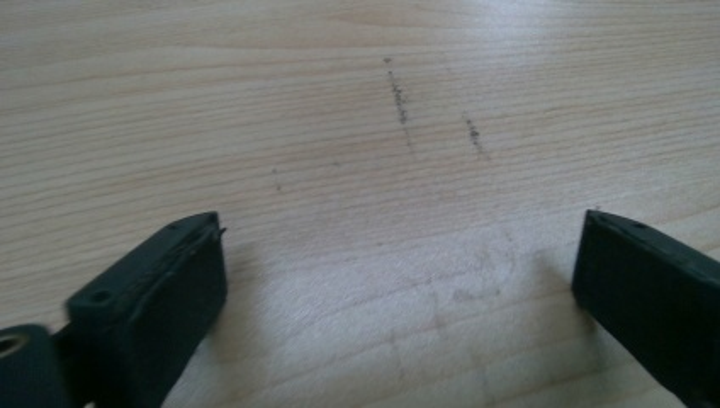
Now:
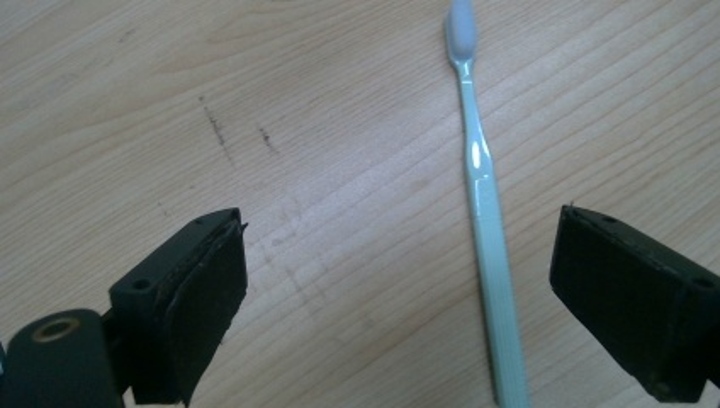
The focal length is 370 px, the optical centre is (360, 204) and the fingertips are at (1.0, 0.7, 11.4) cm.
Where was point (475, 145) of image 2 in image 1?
out of view
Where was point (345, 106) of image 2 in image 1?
[604, 129]
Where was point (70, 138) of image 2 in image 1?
[183, 53]
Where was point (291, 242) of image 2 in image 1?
[489, 304]
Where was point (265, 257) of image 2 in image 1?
[436, 316]
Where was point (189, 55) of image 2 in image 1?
[385, 12]
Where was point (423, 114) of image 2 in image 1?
out of view
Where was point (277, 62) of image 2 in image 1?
[507, 51]
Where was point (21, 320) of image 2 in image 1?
out of view
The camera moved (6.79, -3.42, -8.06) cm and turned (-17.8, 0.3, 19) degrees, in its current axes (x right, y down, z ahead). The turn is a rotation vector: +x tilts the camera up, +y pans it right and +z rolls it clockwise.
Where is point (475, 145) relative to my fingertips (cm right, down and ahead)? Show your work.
In image 1: out of view, so can't triangulate
Estimated depth: about 17.0 cm
Right of the camera = (x - centre x) * depth / focal length = (475 - 360) * 17.0 / 370 = 5.3 cm
Down from the camera = (y - centre y) * depth / focal length = (145 - 204) * 17.0 / 370 = -2.7 cm
Offset = (right, down, depth) - fingertips = (5.3, -2.7, 17.0) - (1.0, 0.7, 11.4) = (4.3, -3.4, 5.6) cm
Between the fingers? no
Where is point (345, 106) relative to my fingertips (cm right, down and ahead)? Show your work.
In image 1: (604, 129)
Lens distortion: small
Without the rotation = (604, 129) rotated by (17.8, -0.3, -19) degrees = (576, -94)
Disparity in x = 576 - 345 = 231 px
Pixels from centre = 576 - 360 = 216 px
Depth = (focal length * move right - pixels from centre * move ahead) / disparity = (370 * 6.79 - 216 * (-8.06)) / 231 = (2512.3 - (-1740.96)) / 231 = 4253.26 / 231 = 18.4 cm
Right of the camera = (x - centre x) * depth / focal length = (345 - 360) * 18.4 / 370 = -0.7 cm
Down from the camera = (y - centre y) * depth / focal length = (106 - 204) * 18.4 / 370 = -4.9 cm
Offset = (right, down, depth) - fingertips = (-0.7, -4.9, 18.4) - (1.0, 0.7, 11.4) = (-1.7, -5.6, 7.0) cm
Between the fingers? no
